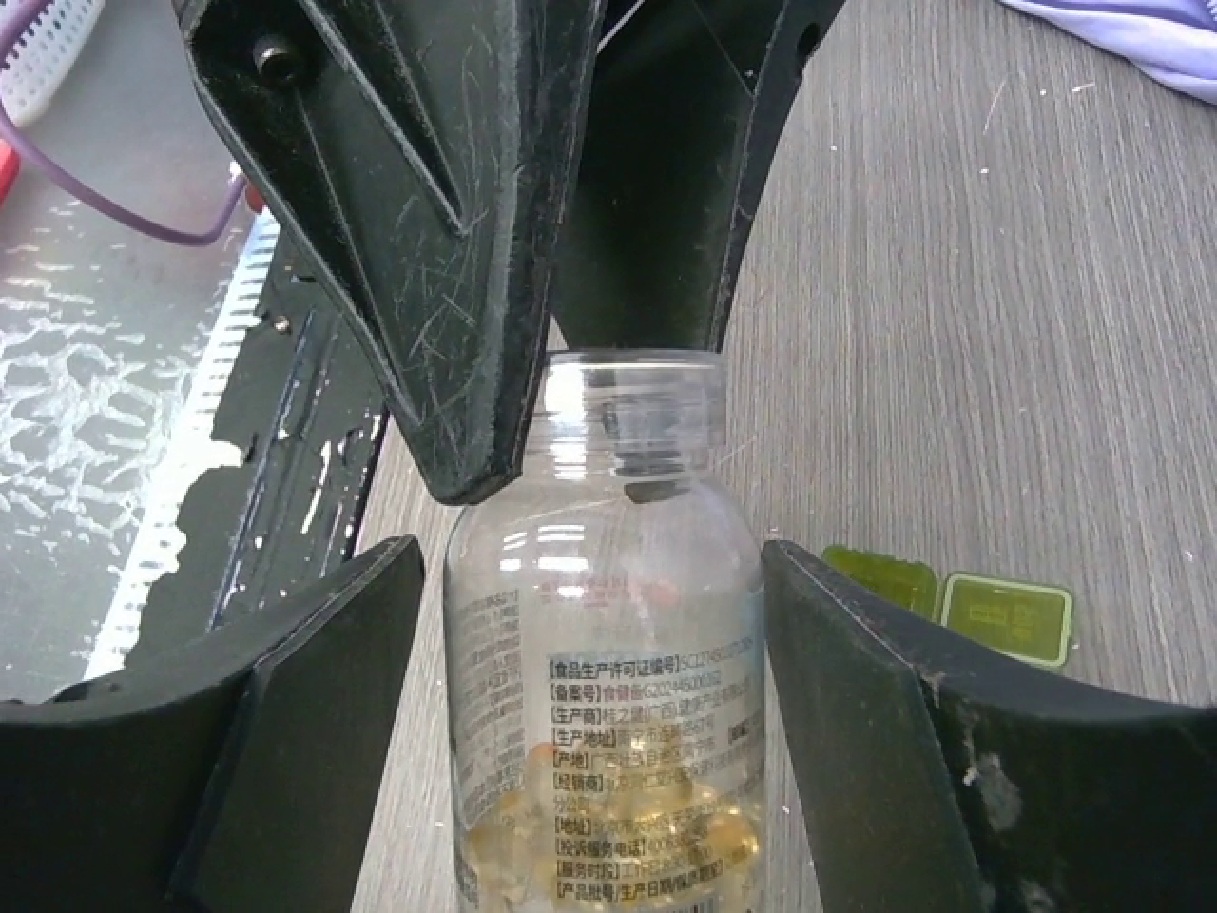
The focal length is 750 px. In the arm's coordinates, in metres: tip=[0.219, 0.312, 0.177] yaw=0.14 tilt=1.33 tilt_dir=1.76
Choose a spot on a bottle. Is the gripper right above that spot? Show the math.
Bottle: pixel (605, 590)
Where the gripper would land: (587, 554)
Offset right in the image: about 0.013 m
Offset up in the image: about -0.022 m
Image right, in the arm's axes = (cos(yaw), sin(yaw)) = (cos(0.14), sin(0.14)) = (0.990, 0.140)
Image up, in the arm's axes = (-sin(yaw), cos(yaw)) = (-0.140, 0.990)
Move = offset right * image right + offset up * image up = 0.013 * (0.990, 0.140) + (-0.022) * (-0.140, 0.990) = (0.016, -0.020) m
Target = tip + move = (0.219, 0.312) + (0.016, -0.020) = (0.235, 0.292) m
Length of the move = sqrt(0.016^2 + (-0.020)^2) = 0.026 m
Lined up (within 0.02 m)? 0.026 >= 0.02, so no
